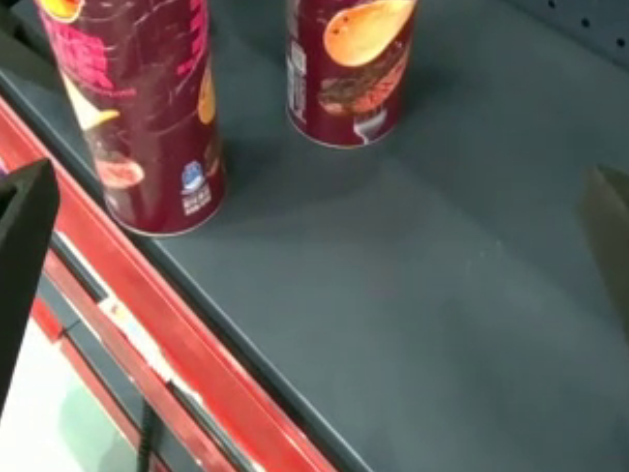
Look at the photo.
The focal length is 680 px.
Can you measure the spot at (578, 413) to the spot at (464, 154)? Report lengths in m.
0.141
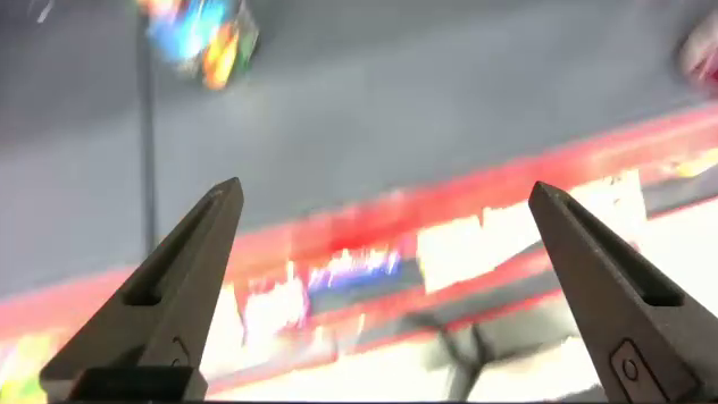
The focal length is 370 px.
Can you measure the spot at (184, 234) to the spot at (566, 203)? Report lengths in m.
0.111
